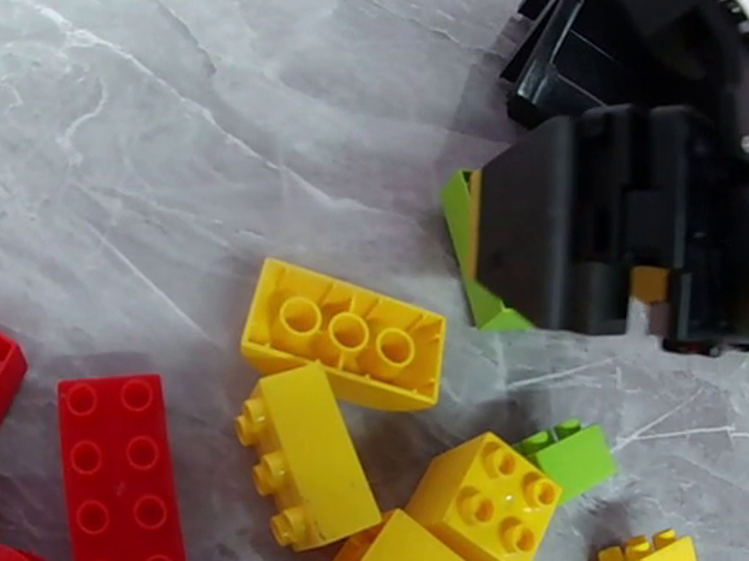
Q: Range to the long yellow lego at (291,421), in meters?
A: Around 0.159m
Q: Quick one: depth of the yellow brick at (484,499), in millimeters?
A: Around 161mm
